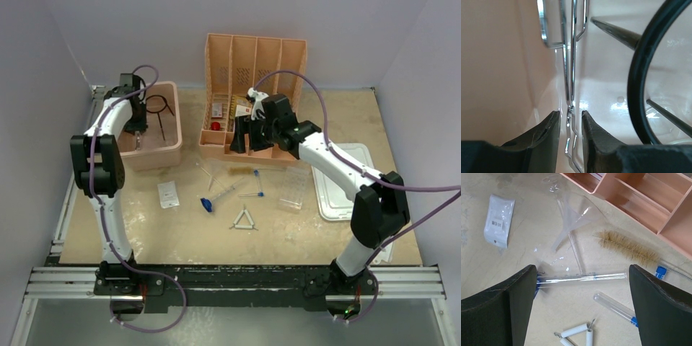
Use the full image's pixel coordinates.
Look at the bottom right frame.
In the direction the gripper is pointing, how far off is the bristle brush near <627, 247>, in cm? 11 centimetres.
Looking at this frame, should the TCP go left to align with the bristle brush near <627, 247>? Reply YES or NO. NO.
